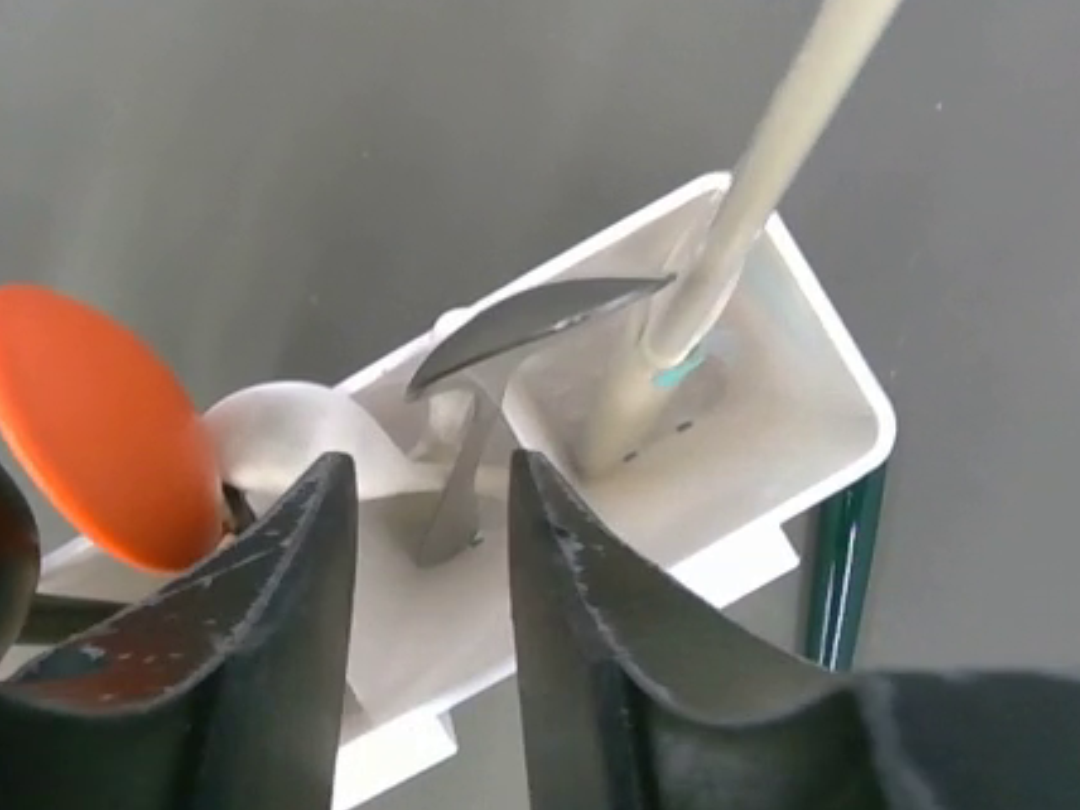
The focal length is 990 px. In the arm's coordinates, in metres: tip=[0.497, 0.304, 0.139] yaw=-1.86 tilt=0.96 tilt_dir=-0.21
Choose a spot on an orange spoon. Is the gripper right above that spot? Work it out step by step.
Orange spoon: pixel (89, 407)
Going straight down, the gripper lands at: (481, 449)
Offset right in the image ≈ -0.036 m
Offset up in the image ≈ 0.009 m
Image right, in the arm's axes = (cos(yaw), sin(yaw)) = (cos(-1.86), sin(-1.86)) = (-0.285, -0.958)
Image up, in the arm's axes = (-sin(yaw), cos(yaw)) = (0.958, -0.285)
Move = offset right × image right + offset up × image up = -0.036 × (-0.285, -0.958) + 0.009 × (0.958, -0.285) = (0.019, 0.032) m
Target = tip + move = (0.497, 0.304) + (0.019, 0.032) = (0.516, 0.336) m
Distance to move = √(0.019² + 0.032²) = 0.037 m
Lined up (within 0.02 m)? 0.037 ≥ 0.02, so no
